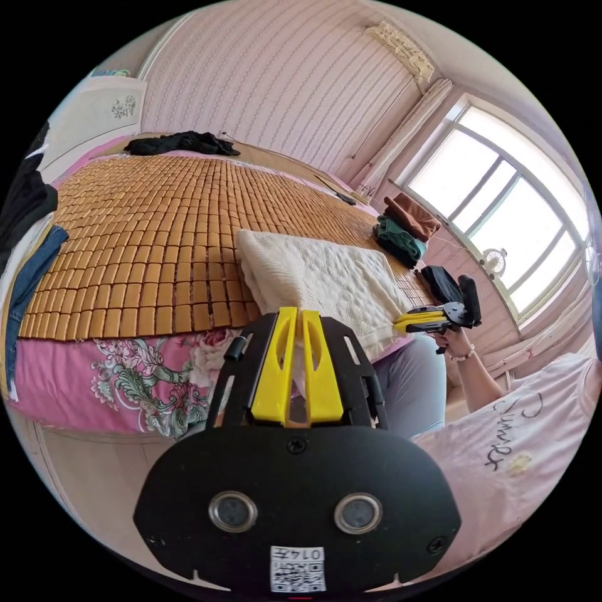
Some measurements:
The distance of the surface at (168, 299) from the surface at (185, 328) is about 6 centimetres.
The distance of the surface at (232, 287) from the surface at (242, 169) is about 84 centimetres.
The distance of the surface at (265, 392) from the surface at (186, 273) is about 28 centimetres.
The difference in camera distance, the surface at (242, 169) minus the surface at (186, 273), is 47 centimetres.
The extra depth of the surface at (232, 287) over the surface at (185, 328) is 7 centimetres.
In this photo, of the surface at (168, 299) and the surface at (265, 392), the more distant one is the surface at (168, 299).
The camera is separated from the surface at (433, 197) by 175 centimetres.
